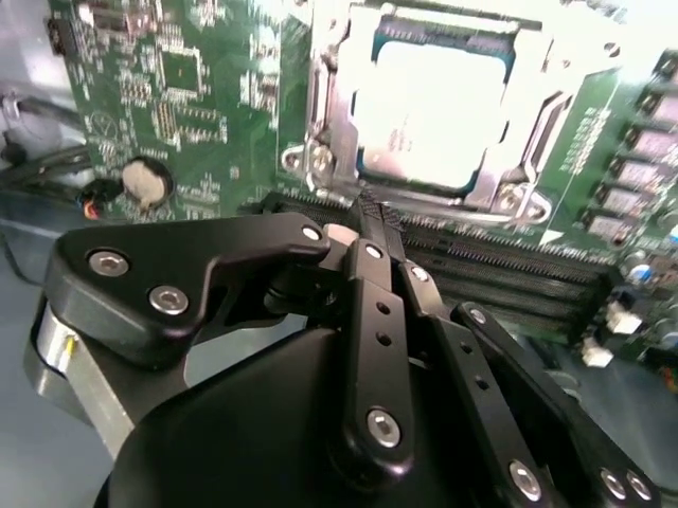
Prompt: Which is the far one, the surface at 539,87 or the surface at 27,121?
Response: the surface at 27,121

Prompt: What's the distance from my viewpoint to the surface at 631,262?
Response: 15.2 cm

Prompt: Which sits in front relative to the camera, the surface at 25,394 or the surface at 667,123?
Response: the surface at 667,123

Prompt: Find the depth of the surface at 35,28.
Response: 17.3 cm

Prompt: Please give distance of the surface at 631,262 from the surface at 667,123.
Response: 5.2 cm

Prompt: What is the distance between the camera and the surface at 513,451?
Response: 6.9 cm

